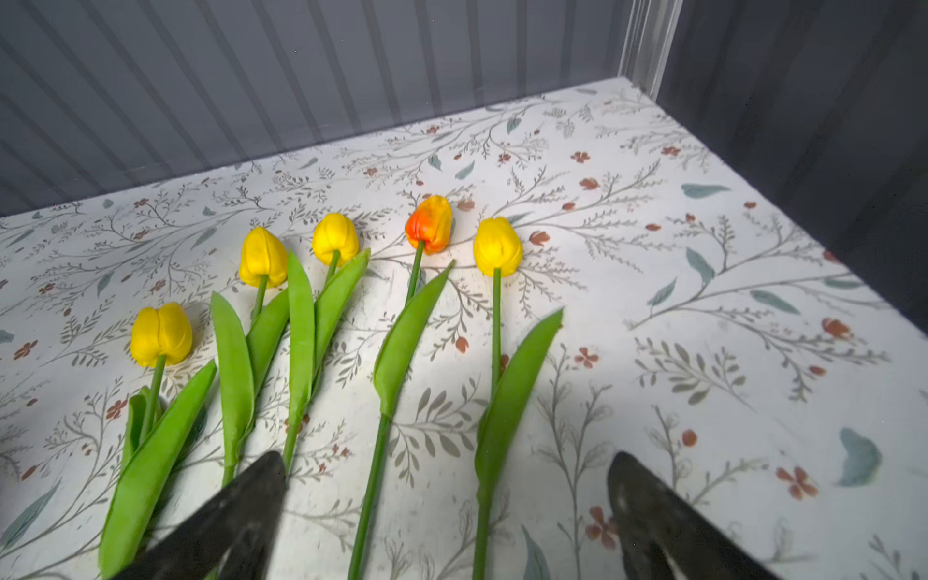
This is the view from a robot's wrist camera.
[request] Give your best guess for how wide the orange-tinged yellow flower at (430, 220) is. (Unit: centimeters)
[reply] Close to 3.0cm.
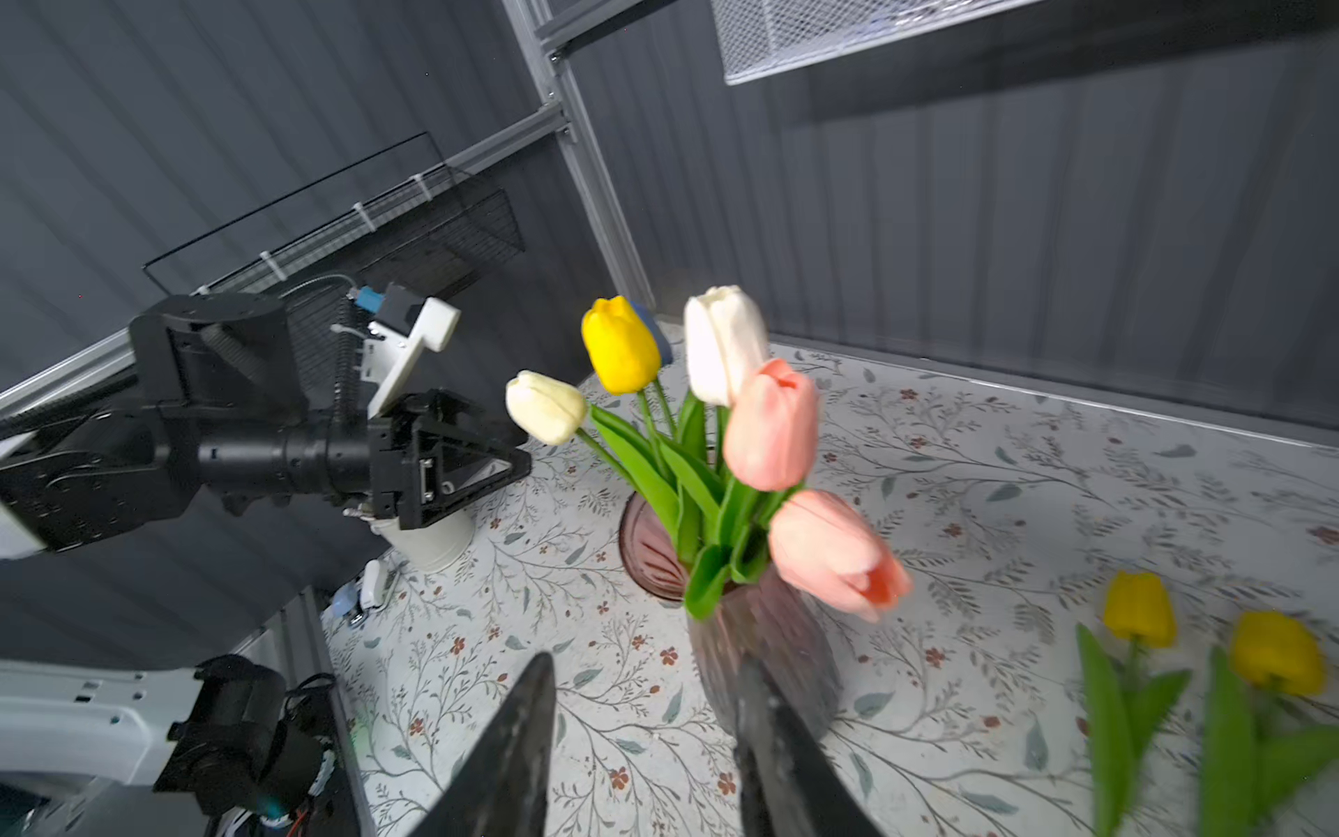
[request] Give your best guess for how wide the orange-tinged tulip at (774, 420) is. (Unit: centimeters)
[reply] Close to 3.2cm.
